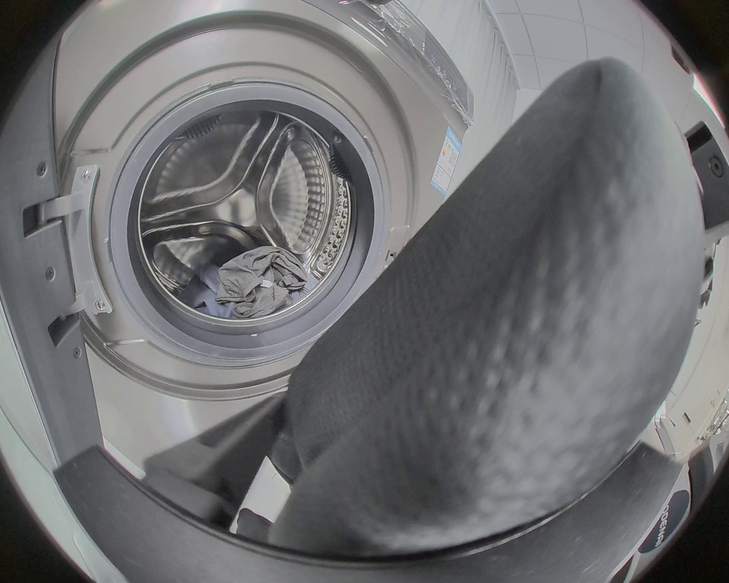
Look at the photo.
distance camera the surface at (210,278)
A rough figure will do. 33 centimeters
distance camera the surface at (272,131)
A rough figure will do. 34 centimeters
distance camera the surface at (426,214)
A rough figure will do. 33 centimeters
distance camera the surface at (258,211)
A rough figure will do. 39 centimeters
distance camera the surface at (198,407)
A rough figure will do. 20 centimeters
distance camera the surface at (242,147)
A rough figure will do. 31 centimeters
